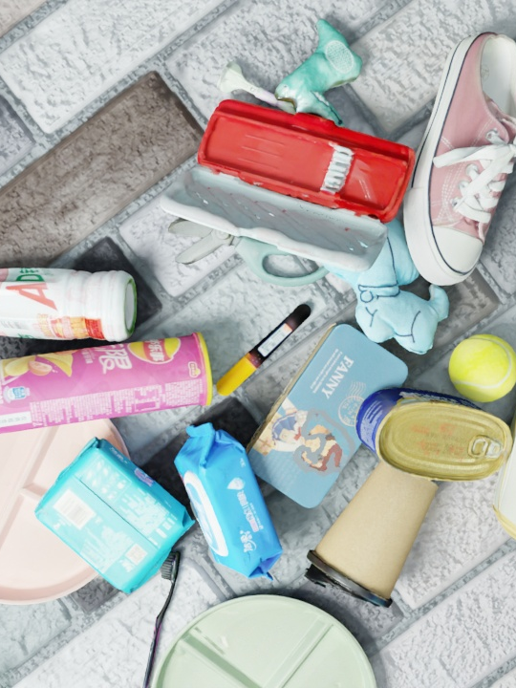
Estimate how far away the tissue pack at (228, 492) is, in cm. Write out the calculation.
Edges: (197, 425), (255, 577)
True size across the view ≈ 15.5 cm
Size in the image = √((255 - 197)² + (577 - 425)²) = 163 px
Focal length ≈ 880 px
Depth = focal length × true size / size in the image = 880 × 15.5 / 163 = 83.7 cm
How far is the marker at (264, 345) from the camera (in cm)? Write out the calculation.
Edges: (217, 394), (309, 305)
True size across the view ≈ 12.7 cm
Size in the image = √((309 - 217)² + (394 - 305)²) = 128 px
Depth = focal length × true size / size in the image = 880 × 12.7 / 128 = 87.3 cm
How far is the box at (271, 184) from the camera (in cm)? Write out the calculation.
Edges: (197, 149), (396, 215)
True size across the view ≈ 19.1 cm
Size in the image = √((396 - 197)² + (215 - 149)²) = 210 px
Depth = focal length × true size / size in the image = 880 × 19.1 / 210 = 80.0 cm
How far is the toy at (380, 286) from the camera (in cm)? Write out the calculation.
Edges: (394, 219), (423, 353)
True size across the view ≈ 13.1 cm
Size in the image = √((423 - 394)² + (353 - 219)²) = 137 px
Depth = focal length × true size / size in the image = 880 × 13.1 / 137 = 84.1 cm
